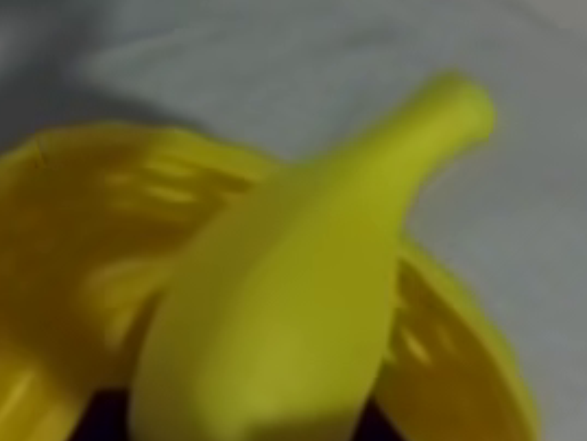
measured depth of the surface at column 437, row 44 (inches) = 15
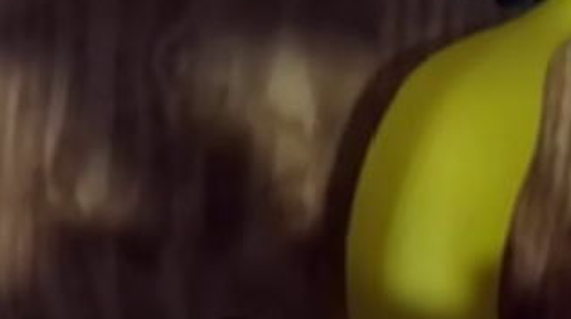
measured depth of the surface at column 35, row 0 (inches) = 7
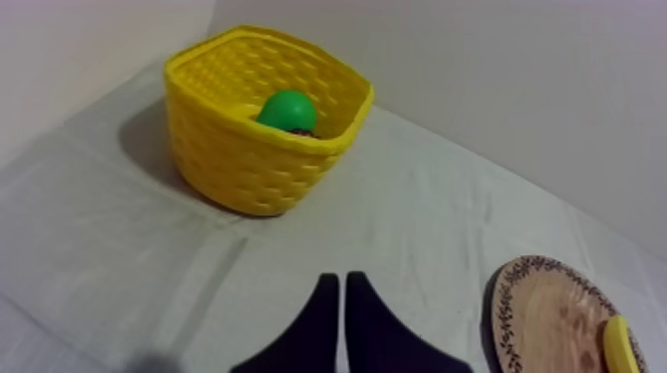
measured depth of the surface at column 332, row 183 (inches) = 18
